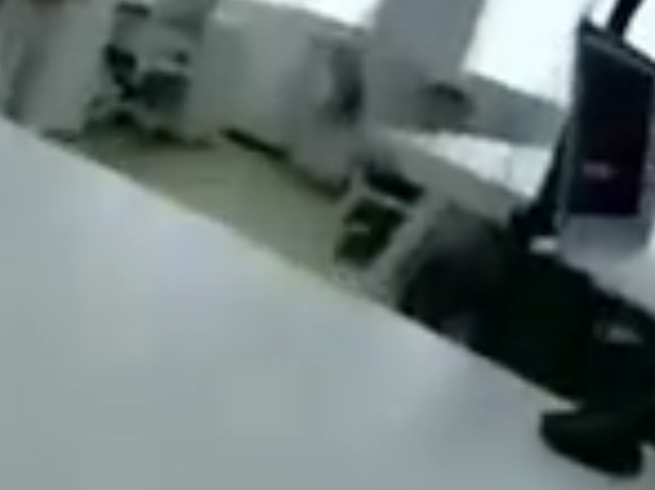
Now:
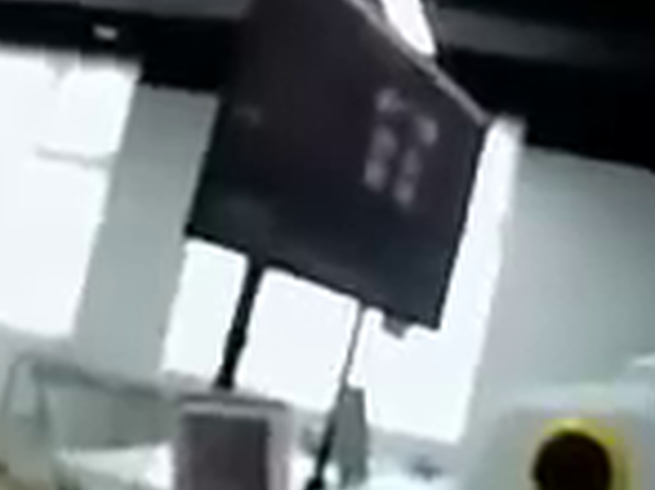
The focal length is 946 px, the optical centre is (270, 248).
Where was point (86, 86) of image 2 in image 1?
out of view
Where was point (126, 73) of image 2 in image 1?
out of view
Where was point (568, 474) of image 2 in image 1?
moved
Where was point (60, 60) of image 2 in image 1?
out of view
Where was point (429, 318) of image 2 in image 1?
out of view
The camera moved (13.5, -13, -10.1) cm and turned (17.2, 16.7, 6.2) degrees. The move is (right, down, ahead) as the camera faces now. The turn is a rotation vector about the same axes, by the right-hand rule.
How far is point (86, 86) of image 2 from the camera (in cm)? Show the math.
Match in image 1: out of view, so can't triangulate
Depth by eye ≈ 563.8 cm
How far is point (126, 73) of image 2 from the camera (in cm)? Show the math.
Match in image 1: out of view, so can't triangulate
Depth by eye ≈ 561.1 cm
